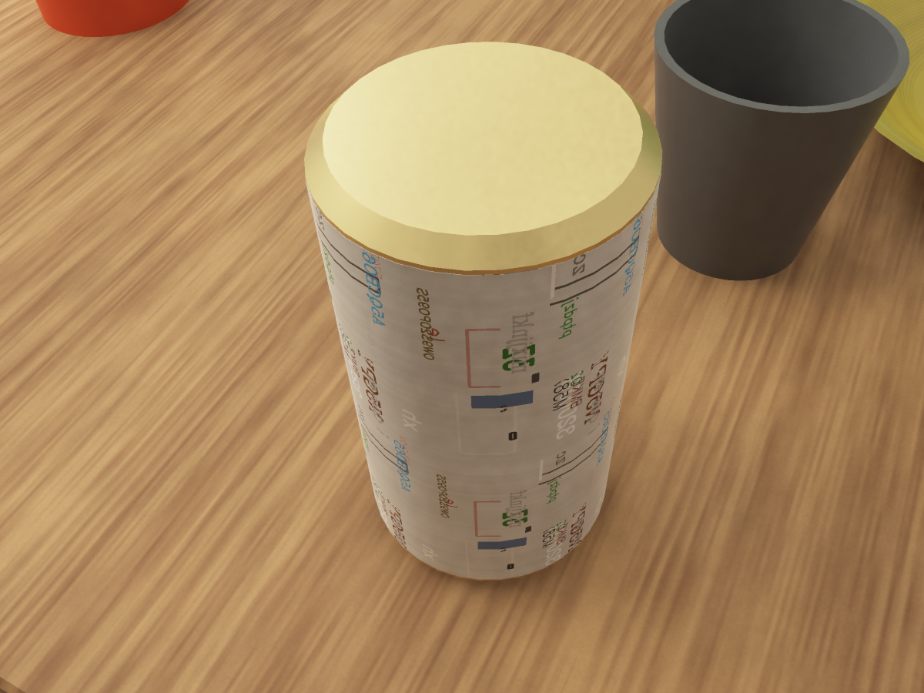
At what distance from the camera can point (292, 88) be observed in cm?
38.4

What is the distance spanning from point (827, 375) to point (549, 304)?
0.521ft

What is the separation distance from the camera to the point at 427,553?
0.733 feet

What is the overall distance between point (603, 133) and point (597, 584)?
0.13 meters

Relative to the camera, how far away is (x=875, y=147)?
34.3 cm

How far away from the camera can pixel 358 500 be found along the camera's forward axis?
248 mm

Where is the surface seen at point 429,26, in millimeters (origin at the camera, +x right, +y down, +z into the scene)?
(-16, -153, 414)

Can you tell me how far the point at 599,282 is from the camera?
15.1 centimetres

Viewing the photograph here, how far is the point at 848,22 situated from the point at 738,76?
0.04m

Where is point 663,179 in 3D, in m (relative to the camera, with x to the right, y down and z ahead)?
(0.067, -0.055, 0.287)

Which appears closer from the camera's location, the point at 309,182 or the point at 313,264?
the point at 309,182

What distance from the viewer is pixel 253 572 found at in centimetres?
23.4

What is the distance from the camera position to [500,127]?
0.515ft

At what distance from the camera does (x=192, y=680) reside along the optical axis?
216mm

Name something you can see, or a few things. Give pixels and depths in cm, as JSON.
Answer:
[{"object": "cup", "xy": [756, 153], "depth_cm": 24.9}]

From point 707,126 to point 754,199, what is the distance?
0.097 ft

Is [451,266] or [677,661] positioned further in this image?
[677,661]

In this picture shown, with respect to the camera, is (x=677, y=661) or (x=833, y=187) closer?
(x=677, y=661)
